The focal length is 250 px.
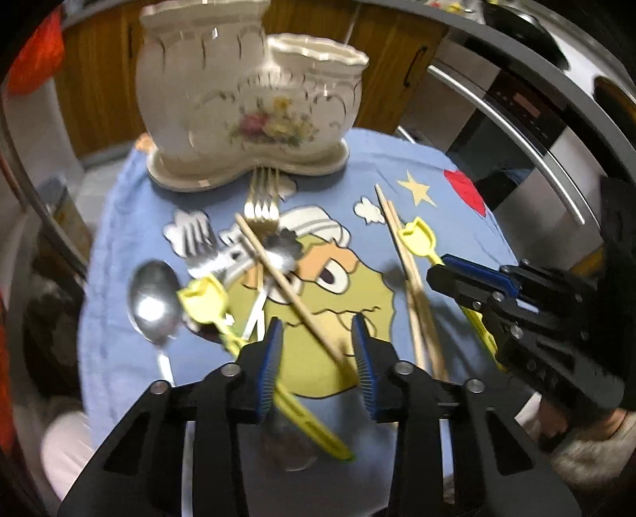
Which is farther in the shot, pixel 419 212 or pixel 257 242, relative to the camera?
pixel 419 212

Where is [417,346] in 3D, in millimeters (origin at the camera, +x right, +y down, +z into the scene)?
(71, 60, 159)

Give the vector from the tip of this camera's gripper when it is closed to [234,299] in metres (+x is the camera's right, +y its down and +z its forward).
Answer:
(-0.052, -0.012, 0.014)

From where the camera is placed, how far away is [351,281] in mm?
176

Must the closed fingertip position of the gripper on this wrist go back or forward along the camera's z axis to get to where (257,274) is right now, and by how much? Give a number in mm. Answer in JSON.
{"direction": "forward", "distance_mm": 27}

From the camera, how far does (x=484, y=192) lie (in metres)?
0.450

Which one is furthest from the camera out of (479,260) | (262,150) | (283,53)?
(479,260)

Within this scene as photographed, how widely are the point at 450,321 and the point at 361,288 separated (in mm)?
85

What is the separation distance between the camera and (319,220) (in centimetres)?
19.8

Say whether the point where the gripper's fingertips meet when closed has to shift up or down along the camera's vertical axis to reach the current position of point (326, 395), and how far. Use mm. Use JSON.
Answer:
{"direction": "down", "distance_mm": 45}

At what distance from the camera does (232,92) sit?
11.1cm

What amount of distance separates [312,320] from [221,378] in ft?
0.266

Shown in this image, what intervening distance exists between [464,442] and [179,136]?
0.659 feet

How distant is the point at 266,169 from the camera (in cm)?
19.0

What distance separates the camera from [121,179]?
0.154 m

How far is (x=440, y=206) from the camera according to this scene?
25.5 centimetres

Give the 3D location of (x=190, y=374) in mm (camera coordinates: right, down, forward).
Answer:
(-73, 64, 116)

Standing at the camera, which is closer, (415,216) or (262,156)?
(262,156)

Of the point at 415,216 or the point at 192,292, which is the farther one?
the point at 415,216

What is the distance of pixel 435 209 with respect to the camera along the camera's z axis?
0.819 ft

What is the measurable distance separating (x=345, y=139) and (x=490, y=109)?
35.4cm

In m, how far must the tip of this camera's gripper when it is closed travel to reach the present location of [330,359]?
0.030

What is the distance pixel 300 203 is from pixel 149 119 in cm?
13.9

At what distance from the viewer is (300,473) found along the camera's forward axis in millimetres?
102

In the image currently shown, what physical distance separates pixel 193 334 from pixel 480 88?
25.81 inches

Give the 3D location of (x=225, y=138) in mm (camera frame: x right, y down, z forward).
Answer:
(-63, -83, 141)

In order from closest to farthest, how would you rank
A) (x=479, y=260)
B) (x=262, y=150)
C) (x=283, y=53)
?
(x=283, y=53), (x=262, y=150), (x=479, y=260)
